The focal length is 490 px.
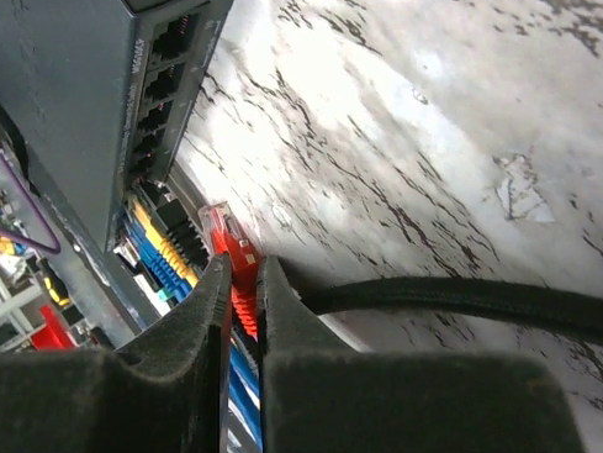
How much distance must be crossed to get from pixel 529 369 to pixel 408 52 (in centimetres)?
5.5

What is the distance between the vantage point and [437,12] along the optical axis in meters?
0.068

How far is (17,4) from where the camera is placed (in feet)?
0.406

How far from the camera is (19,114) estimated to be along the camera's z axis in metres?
0.197

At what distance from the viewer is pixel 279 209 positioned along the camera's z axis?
0.426 feet

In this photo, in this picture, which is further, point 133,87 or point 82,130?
point 82,130

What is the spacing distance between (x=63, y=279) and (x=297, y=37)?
76.6cm

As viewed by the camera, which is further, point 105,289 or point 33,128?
point 105,289

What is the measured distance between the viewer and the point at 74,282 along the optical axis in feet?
2.063

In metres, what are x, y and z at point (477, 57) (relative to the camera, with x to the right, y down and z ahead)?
(0.025, -0.024, 0.067)

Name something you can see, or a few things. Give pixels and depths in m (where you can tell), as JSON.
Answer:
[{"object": "switch", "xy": [59, 14], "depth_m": 0.104}, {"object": "red plug", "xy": [232, 240], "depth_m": 0.150}, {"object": "thick black cable", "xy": [490, 303]}]

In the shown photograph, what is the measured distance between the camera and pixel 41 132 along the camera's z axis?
18.4cm

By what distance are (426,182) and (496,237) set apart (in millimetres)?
15

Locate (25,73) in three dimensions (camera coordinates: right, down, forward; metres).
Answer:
(-0.095, -0.053, 0.158)

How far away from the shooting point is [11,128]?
0.377m

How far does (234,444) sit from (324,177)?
30.9cm

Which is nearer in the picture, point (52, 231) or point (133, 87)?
point (133, 87)

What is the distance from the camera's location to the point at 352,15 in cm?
7.9
